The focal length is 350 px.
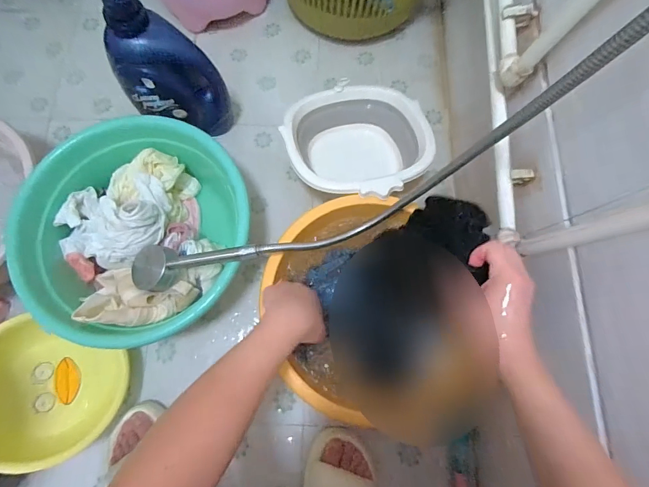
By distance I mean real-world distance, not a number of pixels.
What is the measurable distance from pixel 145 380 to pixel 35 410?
168 mm

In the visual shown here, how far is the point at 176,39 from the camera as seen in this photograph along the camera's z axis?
1.815 ft

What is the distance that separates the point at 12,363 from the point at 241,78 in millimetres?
699

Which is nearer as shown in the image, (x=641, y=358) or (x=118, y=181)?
(x=641, y=358)

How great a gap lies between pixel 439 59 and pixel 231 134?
1.685 feet

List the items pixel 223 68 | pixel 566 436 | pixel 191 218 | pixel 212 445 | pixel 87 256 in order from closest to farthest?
1. pixel 212 445
2. pixel 566 436
3. pixel 87 256
4. pixel 191 218
5. pixel 223 68

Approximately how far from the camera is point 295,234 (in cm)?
57.6

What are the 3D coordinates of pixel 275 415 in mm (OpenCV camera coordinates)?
(-92, 309, 641)

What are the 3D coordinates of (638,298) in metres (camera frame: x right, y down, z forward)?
(0.285, 0.048, 0.347)

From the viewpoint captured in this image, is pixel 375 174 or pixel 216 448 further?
pixel 375 174

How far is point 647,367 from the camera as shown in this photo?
33.8 cm

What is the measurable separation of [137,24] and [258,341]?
0.513m

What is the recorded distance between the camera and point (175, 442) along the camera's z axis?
0.921 feet

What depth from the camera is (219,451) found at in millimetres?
294

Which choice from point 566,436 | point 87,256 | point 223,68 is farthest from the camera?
point 223,68

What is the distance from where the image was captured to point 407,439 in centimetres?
65.2

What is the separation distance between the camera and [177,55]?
0.564 m

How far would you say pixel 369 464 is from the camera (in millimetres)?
603

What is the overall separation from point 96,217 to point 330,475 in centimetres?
58.7

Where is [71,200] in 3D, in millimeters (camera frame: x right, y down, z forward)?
(-462, -80, 596)

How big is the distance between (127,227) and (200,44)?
1.632ft

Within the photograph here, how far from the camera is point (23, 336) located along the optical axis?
55.7 cm

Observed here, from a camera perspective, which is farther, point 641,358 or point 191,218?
point 191,218
